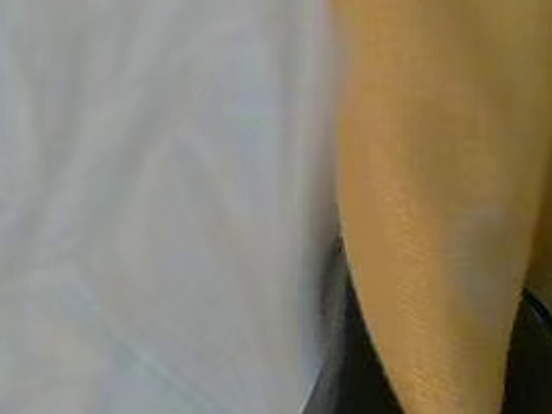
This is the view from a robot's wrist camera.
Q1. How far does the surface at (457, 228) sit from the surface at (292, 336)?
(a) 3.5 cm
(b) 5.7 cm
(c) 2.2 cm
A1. b

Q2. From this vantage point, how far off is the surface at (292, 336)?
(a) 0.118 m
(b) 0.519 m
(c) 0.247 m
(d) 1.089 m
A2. a

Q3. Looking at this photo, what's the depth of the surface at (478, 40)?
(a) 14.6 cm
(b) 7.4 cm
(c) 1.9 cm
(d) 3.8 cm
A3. b

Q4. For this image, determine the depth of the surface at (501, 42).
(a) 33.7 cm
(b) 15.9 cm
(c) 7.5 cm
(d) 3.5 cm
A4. c

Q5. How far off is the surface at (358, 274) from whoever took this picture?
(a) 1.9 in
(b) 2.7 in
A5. b

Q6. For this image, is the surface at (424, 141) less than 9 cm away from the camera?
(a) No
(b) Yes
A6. b

